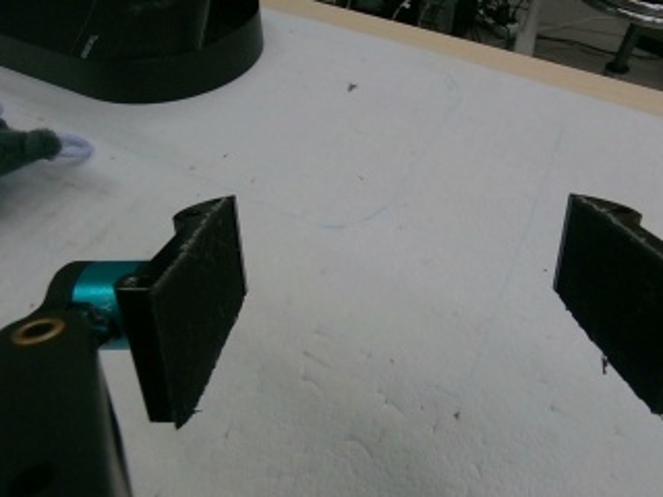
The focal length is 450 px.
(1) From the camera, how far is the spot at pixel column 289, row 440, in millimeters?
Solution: 166 mm
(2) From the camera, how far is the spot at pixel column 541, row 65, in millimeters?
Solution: 344 mm
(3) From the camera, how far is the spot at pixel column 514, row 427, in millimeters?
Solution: 164 mm
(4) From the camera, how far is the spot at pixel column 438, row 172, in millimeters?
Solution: 256 mm
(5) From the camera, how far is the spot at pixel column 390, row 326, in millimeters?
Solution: 194 mm
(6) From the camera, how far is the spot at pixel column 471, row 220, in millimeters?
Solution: 232 mm
